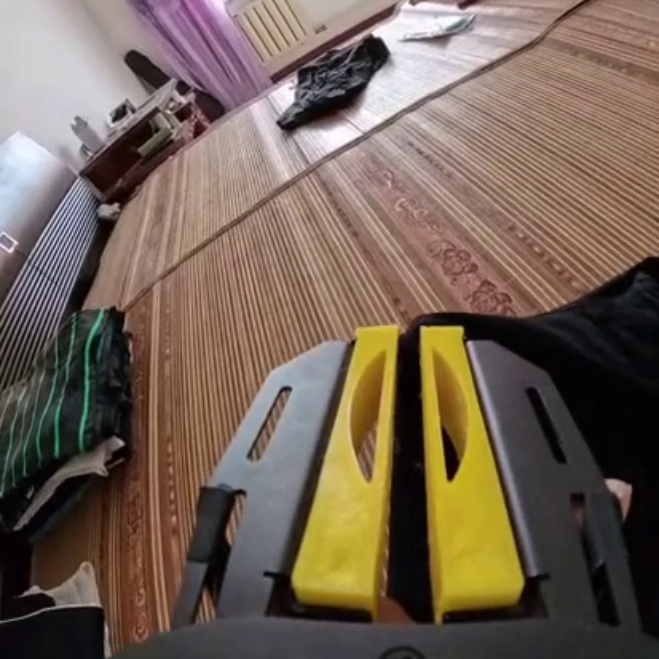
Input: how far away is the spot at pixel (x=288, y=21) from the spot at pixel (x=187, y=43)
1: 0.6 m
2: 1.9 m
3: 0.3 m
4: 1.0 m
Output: 4
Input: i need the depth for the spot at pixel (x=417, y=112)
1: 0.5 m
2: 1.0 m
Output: 2
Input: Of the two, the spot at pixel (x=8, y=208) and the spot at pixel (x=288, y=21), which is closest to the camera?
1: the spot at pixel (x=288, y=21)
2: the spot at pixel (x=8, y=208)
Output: 2
